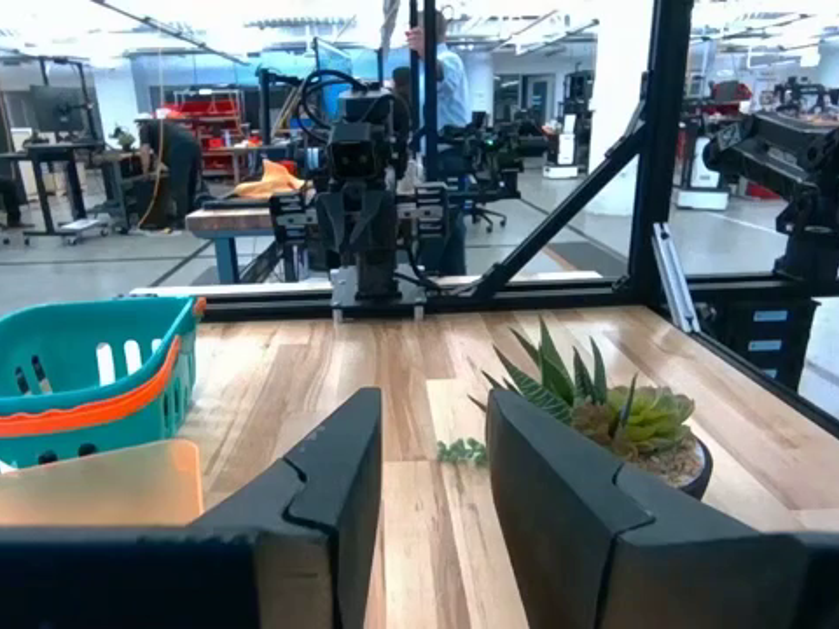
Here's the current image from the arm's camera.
**Would you need to slide right to line up with the basket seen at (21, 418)? Write 1 for yes and 0 for no.**
0

**how far till the fingertips are even with the basket
Report lengths in mm.**
211

**Where is the basket vertically relative to where my hand is pointing, in the wrist camera image? Report lengths in mm.**
down: 123

